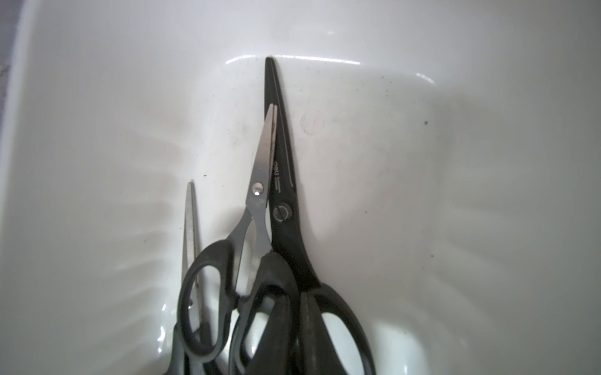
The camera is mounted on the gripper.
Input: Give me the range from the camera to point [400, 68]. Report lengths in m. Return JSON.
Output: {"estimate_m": 0.098}
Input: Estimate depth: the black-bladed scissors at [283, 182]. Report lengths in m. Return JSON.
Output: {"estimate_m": 0.105}
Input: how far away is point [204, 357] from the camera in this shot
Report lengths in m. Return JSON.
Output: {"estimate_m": 0.096}
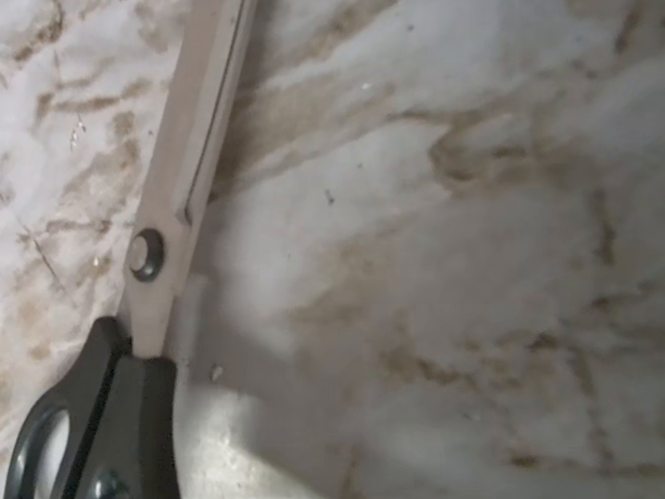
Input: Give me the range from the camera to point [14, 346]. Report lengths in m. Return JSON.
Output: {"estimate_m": 0.124}
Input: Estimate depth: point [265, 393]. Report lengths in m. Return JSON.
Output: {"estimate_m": 0.112}
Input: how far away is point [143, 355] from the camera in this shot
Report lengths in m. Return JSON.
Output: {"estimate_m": 0.104}
